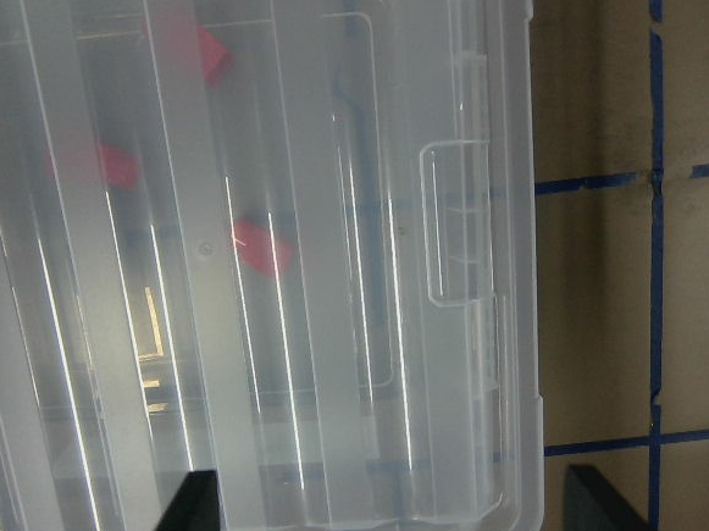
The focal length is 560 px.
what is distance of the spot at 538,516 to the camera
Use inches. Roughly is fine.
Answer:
Approx. 13 in.
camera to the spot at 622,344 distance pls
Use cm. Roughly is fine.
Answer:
Approx. 49 cm.
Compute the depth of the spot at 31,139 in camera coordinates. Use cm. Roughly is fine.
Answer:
Approx. 31 cm.
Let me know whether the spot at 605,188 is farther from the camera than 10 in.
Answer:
Yes.
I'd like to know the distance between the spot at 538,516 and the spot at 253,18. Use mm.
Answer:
Approx. 323 mm.
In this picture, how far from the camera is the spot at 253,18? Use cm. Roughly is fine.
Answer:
Approx. 31 cm.
